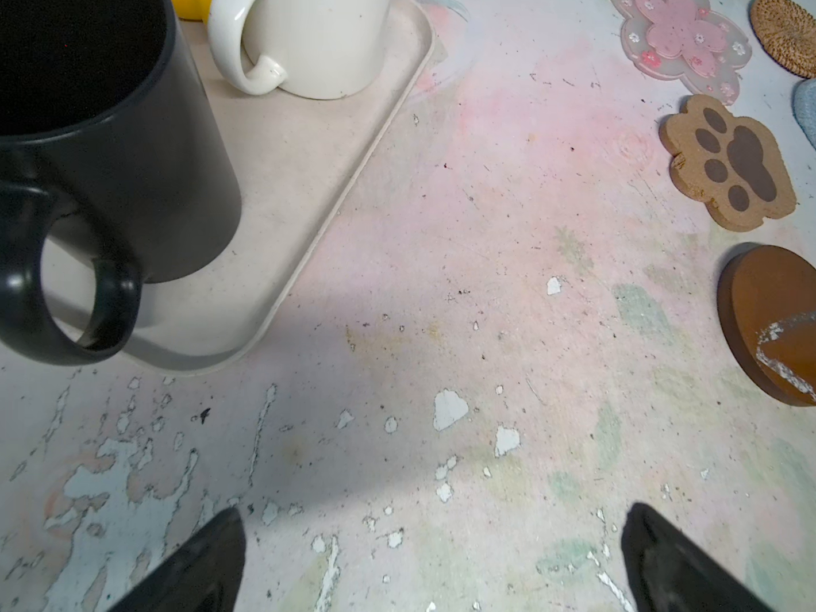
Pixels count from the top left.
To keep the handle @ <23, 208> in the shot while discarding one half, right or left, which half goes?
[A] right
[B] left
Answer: [A] right
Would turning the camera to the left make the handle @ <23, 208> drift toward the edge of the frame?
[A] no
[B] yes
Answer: [A] no
